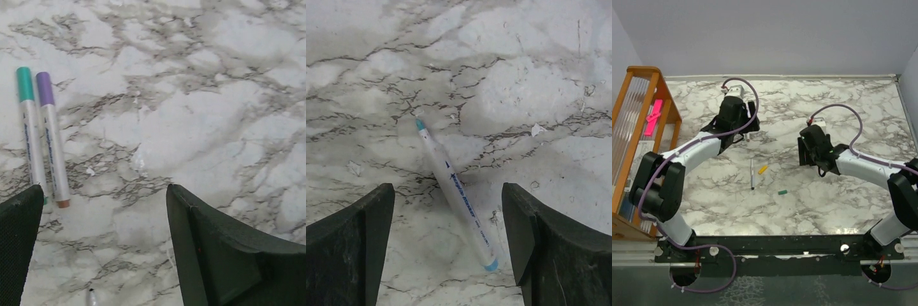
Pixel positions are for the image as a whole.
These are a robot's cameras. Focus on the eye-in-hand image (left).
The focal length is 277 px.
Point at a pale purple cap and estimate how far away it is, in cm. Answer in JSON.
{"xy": [45, 88], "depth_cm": 24.9}
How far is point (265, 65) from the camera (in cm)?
34.3
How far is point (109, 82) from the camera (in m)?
0.28
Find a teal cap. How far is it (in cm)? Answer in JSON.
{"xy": [25, 83], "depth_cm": 24.4}
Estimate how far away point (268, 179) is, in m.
0.33
